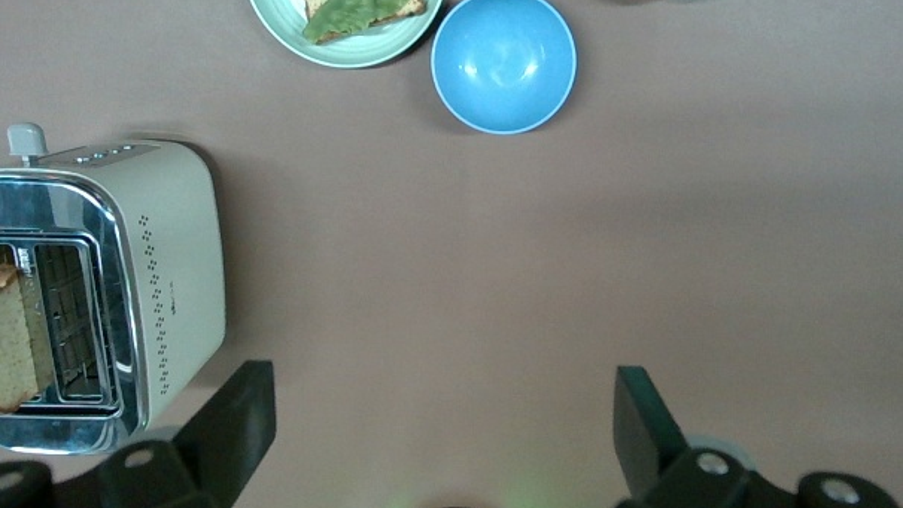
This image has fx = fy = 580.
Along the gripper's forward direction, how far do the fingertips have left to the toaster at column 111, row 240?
287 mm

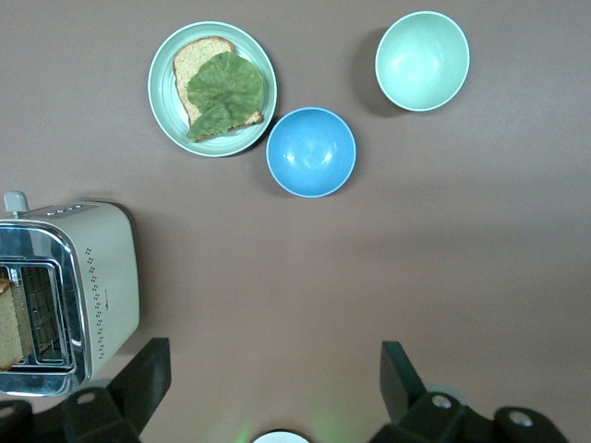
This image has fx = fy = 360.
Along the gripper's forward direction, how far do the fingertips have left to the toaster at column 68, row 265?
287 mm

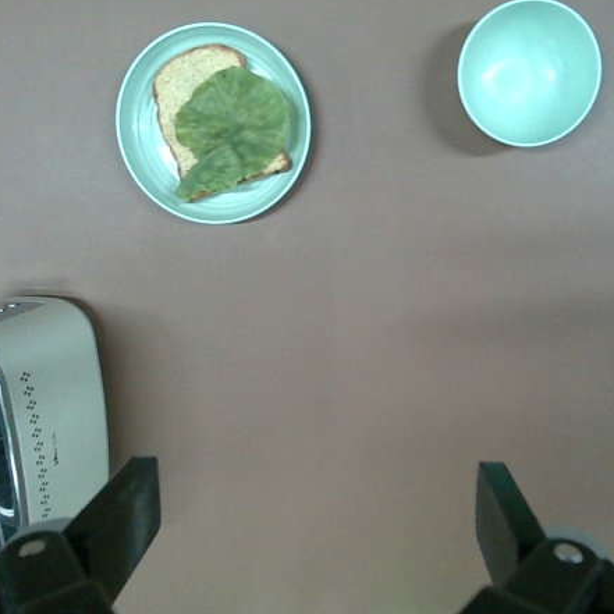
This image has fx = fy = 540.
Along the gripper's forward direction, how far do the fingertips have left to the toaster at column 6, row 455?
279 mm

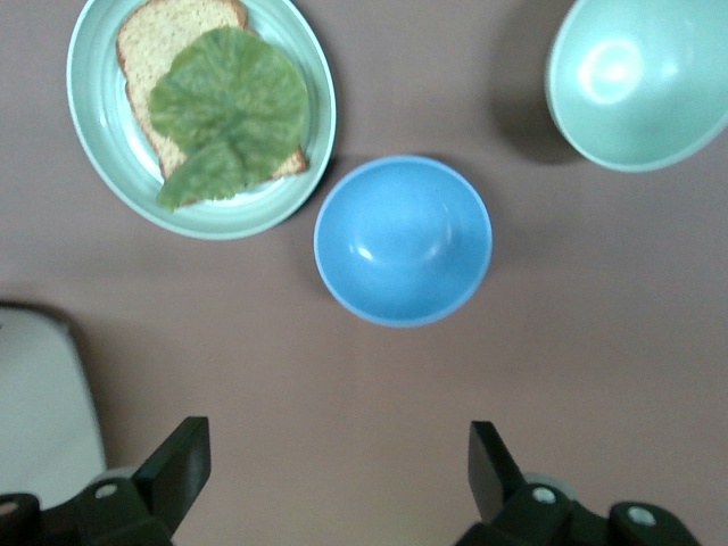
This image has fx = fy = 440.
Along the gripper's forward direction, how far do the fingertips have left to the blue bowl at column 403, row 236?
222 mm

